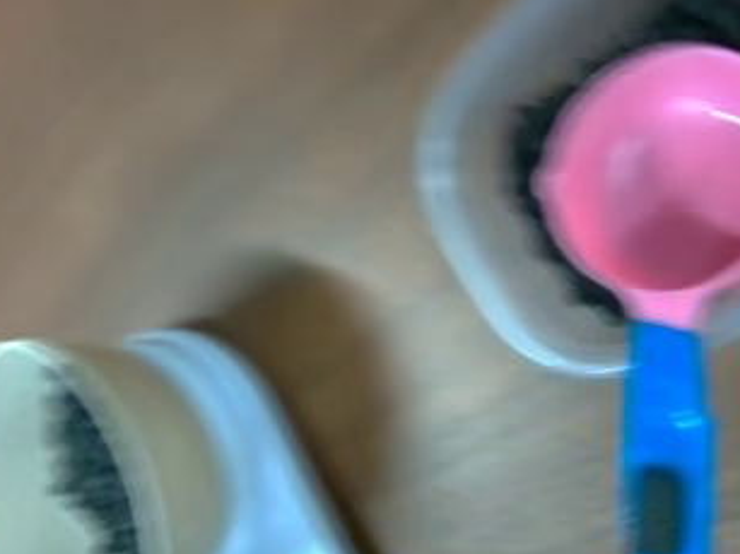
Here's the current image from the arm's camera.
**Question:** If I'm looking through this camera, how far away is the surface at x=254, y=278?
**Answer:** 42.4 cm

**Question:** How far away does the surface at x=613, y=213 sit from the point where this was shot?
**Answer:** 24.6 cm

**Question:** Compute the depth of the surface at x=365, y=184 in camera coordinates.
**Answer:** 37.5 cm

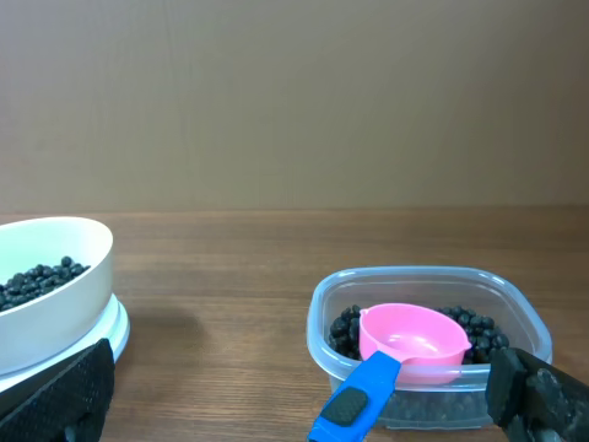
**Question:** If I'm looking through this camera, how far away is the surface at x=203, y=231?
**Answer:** 58.9 cm

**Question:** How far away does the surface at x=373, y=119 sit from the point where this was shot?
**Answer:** 57.0 cm

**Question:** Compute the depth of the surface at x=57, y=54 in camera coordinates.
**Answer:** 57.0 cm

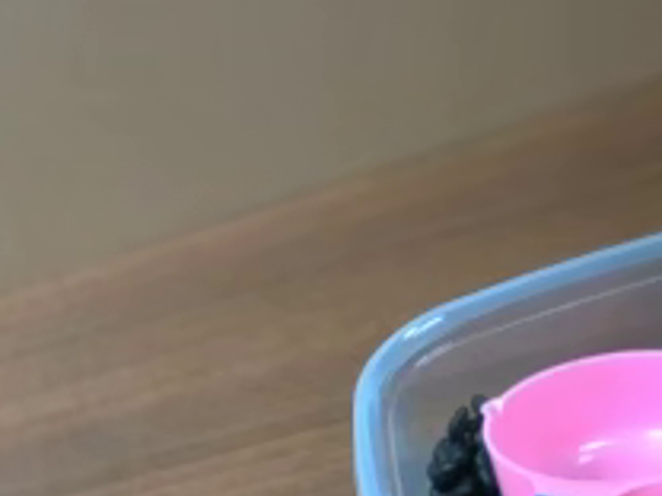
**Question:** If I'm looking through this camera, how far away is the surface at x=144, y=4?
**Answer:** 58.0 cm

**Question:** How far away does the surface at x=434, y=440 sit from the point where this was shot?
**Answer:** 32.9 cm

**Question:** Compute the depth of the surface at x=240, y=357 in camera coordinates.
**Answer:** 49.7 cm

